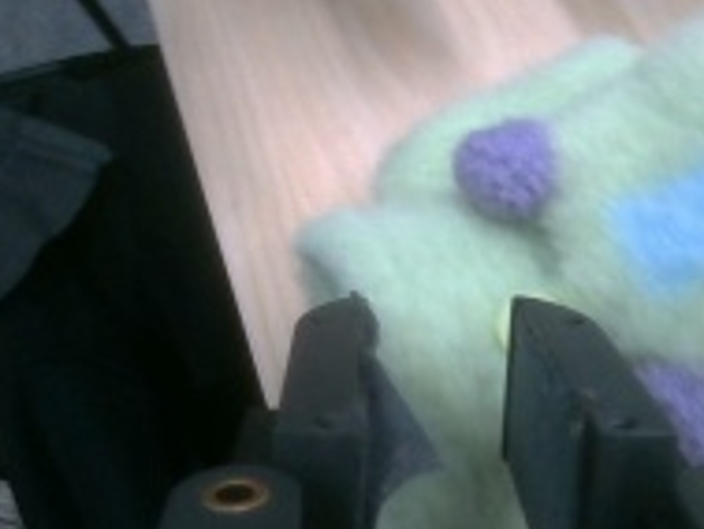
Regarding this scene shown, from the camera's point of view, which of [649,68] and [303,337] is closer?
[303,337]

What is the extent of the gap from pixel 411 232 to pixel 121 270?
0.180 meters

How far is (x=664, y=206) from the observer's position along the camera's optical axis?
11.5 cm

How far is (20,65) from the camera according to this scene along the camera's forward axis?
41.48 inches

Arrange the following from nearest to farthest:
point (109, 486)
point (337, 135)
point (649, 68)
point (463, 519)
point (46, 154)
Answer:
point (463, 519), point (649, 68), point (337, 135), point (109, 486), point (46, 154)

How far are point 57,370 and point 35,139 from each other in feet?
0.284

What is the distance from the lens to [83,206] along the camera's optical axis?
0.277m

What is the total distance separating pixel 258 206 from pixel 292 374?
97 millimetres

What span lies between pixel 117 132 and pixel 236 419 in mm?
113

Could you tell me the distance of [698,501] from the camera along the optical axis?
0.213 feet

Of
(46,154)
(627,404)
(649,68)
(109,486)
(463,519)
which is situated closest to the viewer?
(627,404)

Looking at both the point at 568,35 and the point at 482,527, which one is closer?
the point at 482,527

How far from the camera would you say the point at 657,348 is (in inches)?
3.94

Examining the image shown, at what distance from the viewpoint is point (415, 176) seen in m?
0.136

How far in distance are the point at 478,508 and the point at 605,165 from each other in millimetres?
53

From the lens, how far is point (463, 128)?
13.4cm

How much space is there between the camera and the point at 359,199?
176 mm

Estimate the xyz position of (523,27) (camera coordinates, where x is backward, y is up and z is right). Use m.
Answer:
(-0.199, 0.057, 0.042)

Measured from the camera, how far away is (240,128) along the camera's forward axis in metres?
0.189

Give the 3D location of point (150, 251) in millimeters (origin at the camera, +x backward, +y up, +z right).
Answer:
(-282, 4, -70)

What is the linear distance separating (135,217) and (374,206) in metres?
0.183

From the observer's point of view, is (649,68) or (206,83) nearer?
(649,68)

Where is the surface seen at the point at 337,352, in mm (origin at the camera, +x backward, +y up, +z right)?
(-88, -10, -2)
